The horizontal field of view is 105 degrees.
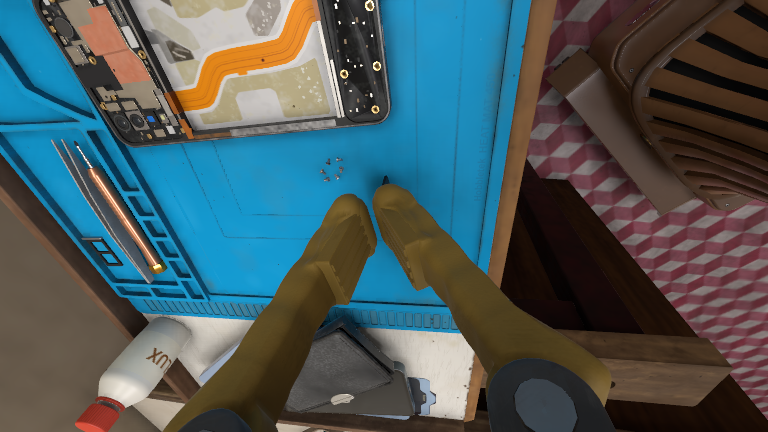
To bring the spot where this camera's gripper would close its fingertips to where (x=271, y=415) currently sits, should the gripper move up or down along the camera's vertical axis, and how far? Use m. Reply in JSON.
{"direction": "down", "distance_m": 0.050}

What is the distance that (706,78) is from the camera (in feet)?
1.76

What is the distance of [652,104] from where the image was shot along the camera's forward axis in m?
0.59

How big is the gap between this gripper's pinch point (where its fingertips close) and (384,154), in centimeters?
4.1

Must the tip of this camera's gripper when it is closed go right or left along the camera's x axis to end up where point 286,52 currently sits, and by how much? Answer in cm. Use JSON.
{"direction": "left", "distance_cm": 4.0}

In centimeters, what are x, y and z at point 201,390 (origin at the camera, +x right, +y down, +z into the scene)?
(-4.3, 4.1, 7.1)

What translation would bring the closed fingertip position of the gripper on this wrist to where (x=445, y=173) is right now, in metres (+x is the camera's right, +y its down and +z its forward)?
(0.037, -0.023, 0.026)

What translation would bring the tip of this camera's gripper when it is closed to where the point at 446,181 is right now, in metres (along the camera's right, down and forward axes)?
(0.039, -0.019, 0.028)

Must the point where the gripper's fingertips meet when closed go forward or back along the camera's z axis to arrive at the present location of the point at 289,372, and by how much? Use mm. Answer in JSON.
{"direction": "back", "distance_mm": 53}

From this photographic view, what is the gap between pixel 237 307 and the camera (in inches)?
10.04

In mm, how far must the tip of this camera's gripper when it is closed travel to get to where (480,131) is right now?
67

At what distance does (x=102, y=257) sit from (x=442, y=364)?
295 millimetres

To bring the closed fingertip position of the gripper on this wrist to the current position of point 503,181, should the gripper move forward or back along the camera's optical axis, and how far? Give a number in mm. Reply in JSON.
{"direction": "forward", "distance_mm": 28}

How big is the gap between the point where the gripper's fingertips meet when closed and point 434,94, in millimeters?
63

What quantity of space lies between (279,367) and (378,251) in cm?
12.3

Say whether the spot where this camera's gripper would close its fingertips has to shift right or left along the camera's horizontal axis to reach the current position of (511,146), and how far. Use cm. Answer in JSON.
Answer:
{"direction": "right", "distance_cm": 6.9}

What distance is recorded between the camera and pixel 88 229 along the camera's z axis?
0.22m

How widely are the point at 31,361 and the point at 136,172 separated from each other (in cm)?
31.4

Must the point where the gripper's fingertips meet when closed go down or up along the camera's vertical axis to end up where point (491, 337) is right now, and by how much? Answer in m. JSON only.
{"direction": "down", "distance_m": 0.027}

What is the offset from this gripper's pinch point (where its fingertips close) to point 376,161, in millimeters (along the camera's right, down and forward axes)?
(0, -29, 27)
